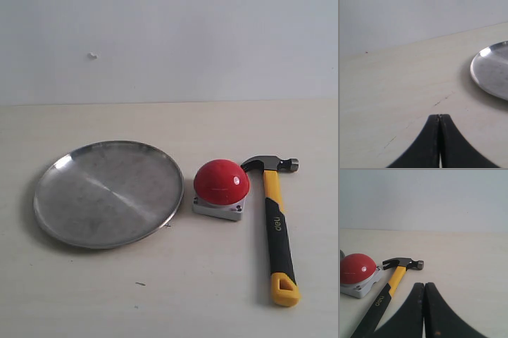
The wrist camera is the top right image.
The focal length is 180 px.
My fingers vs the plate at column 492, row 87: how far apart, left to right in metres? Return JSON. Count right as positive.
=> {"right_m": 0.119}
Give the along-axis distance from the fingertip plane to the plate at column 492, row 87. (Unit: metres) Return JSON.
=> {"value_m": 0.261}
